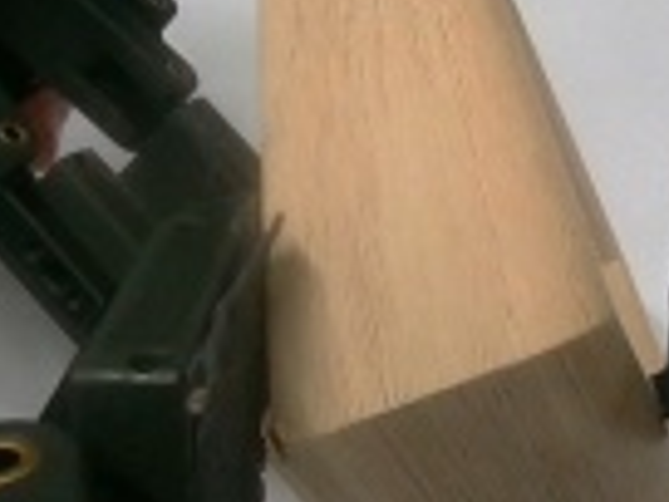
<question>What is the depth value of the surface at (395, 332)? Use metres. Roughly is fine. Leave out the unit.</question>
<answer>0.08</answer>
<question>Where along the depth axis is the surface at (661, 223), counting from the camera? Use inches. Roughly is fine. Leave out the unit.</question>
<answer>11</answer>
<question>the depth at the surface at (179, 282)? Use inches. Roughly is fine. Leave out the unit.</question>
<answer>3</answer>
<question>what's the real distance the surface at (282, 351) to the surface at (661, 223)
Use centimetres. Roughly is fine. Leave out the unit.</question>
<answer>20</answer>
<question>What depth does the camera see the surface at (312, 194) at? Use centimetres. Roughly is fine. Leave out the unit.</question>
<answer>10</answer>
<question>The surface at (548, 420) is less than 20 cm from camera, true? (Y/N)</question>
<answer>Y.</answer>
